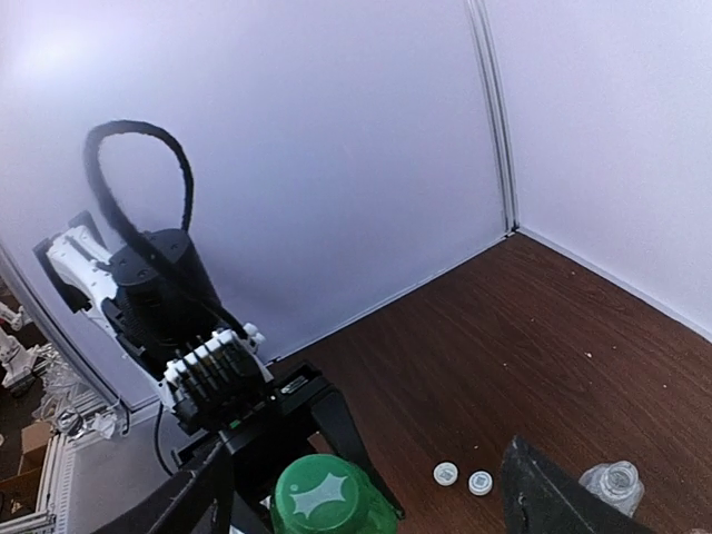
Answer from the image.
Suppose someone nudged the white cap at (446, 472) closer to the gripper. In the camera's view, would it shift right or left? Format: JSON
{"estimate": "left"}
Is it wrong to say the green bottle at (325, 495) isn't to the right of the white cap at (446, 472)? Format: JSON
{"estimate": "no"}
